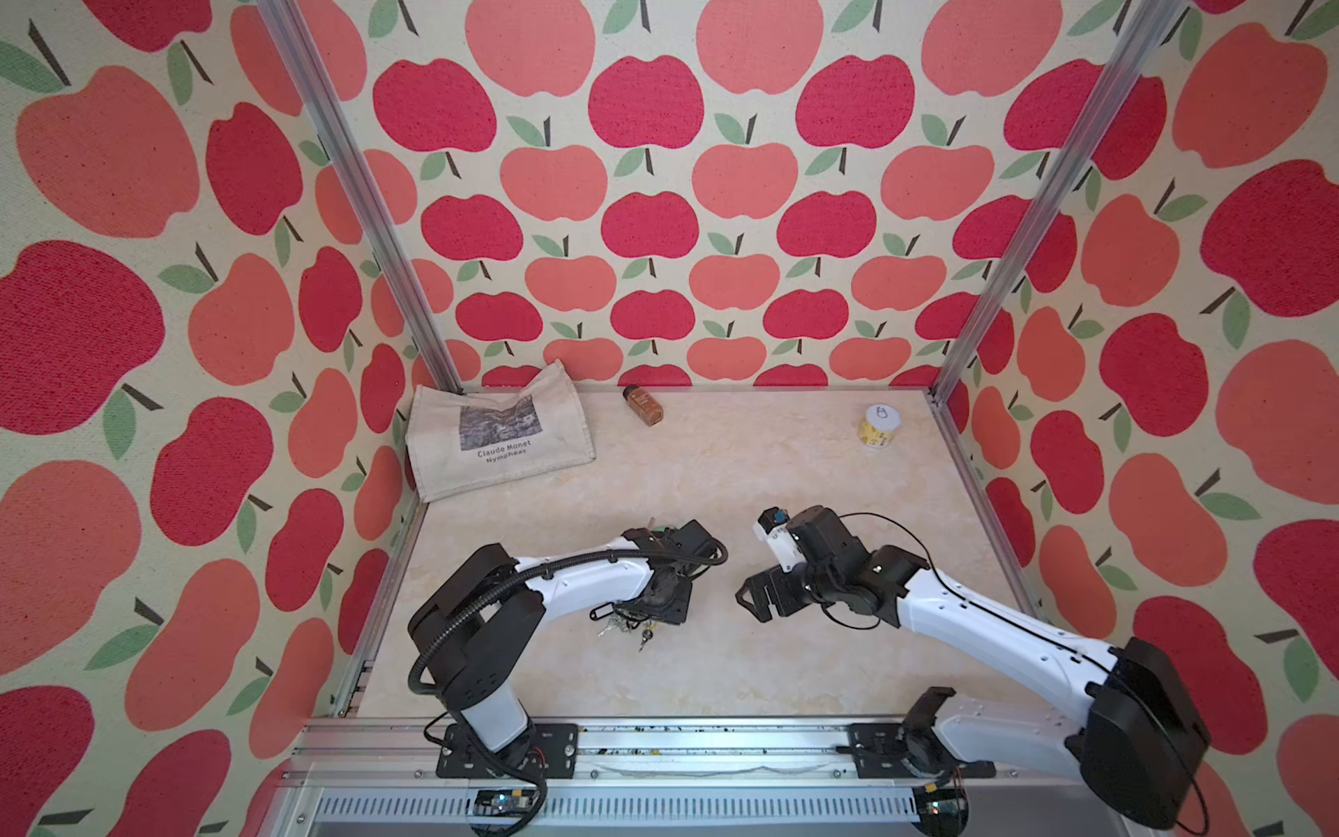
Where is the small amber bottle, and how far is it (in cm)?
(642, 402), 116.2 cm
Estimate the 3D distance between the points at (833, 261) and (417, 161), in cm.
79.4
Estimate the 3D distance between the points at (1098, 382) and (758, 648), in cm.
68.8
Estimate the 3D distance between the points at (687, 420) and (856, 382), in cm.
43.7
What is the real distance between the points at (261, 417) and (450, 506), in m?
0.395
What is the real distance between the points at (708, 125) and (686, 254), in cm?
23.2
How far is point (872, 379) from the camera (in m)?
1.257
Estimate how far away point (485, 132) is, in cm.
85.9
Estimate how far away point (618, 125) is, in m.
0.857
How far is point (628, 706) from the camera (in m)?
0.798
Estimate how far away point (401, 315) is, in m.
1.082
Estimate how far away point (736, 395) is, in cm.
123.5
